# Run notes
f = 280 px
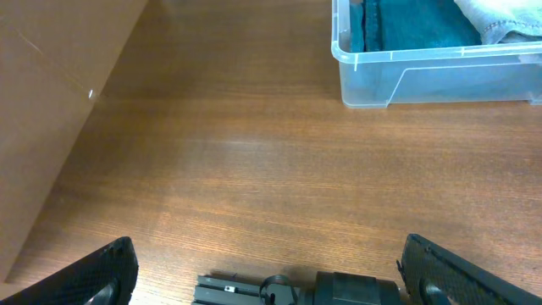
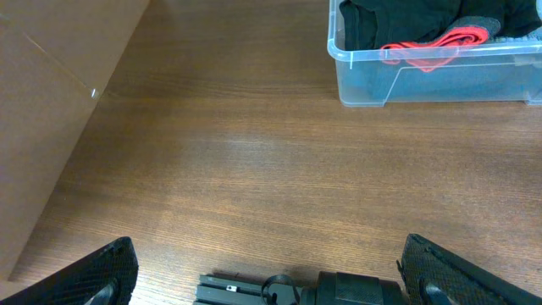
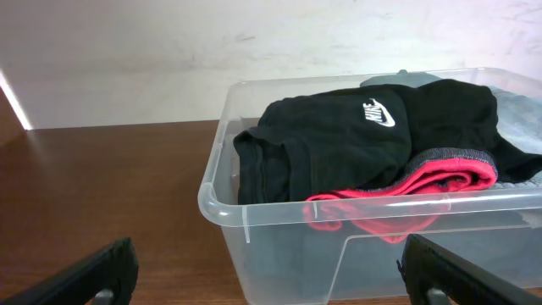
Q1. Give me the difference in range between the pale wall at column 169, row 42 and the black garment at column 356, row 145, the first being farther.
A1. about 327 mm

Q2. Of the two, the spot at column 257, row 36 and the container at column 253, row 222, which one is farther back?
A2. the spot at column 257, row 36

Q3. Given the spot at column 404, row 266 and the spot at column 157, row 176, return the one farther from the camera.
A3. the spot at column 157, row 176

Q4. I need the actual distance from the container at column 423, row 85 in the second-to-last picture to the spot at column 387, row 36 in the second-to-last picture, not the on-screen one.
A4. about 97 mm

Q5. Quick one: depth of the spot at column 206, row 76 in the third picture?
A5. about 580 mm

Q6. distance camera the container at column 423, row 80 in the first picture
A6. about 373 mm

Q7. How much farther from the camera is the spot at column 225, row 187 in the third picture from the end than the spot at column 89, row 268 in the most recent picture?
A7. 381 mm

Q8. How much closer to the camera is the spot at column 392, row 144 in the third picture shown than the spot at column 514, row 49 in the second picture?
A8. 94 mm

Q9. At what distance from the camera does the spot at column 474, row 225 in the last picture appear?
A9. about 186 mm

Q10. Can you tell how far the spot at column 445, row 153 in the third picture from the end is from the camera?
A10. about 405 mm

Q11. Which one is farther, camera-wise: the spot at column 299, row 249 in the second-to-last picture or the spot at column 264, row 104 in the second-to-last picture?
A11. the spot at column 264, row 104 in the second-to-last picture

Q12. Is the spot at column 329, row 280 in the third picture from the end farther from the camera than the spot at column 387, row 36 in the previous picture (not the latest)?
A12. no

